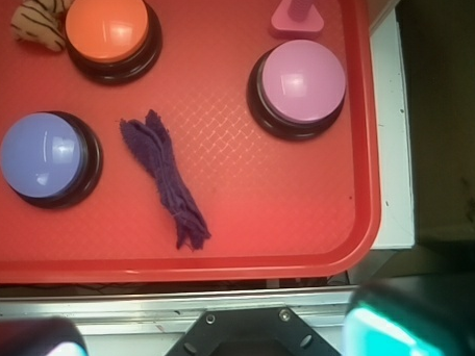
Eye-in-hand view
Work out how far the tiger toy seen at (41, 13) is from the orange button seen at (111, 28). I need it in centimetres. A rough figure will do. Approx. 6 centimetres.
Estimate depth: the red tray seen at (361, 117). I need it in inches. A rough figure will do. Approx. 11 inches.
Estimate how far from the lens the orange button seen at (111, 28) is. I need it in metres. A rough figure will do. Approx. 0.26 metres.
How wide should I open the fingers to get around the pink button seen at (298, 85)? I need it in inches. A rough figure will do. Approx. 3 inches.
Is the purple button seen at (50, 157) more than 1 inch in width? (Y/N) Y.
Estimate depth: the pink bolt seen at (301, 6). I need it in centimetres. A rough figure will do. Approx. 27 centimetres.
